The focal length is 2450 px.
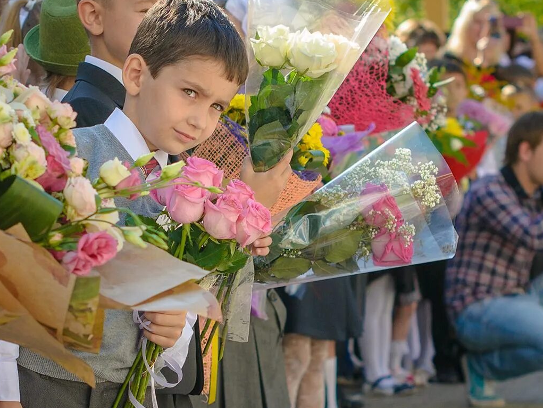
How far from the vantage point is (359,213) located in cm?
619

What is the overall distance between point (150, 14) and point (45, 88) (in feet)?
5.91

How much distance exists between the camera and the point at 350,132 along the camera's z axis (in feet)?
29.3

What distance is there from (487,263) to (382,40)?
4802 mm

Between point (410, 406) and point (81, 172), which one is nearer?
point (81, 172)

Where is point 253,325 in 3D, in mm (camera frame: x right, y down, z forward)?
(-64, 443, 8961)

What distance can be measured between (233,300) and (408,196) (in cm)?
57

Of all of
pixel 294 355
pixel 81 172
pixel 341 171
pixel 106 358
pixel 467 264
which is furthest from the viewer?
pixel 467 264

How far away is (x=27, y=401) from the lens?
578 cm

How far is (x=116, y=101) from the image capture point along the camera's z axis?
662cm

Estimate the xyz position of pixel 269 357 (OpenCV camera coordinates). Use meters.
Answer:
(-0.01, 0.57, 9.05)

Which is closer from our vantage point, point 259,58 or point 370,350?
point 259,58

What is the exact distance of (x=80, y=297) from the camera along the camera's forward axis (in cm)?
435

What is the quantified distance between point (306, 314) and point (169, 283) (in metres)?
6.41

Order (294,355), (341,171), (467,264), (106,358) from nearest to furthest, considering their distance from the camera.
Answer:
(106,358)
(341,171)
(294,355)
(467,264)

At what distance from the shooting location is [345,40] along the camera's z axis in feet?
20.7

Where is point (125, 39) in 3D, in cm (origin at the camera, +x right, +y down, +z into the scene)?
(-41, -46, 680)

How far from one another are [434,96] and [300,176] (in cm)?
331

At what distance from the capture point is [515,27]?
22.9 m

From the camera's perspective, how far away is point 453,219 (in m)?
6.48

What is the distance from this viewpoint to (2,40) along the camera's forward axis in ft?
16.0

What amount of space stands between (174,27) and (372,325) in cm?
960

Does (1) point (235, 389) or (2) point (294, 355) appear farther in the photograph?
(2) point (294, 355)
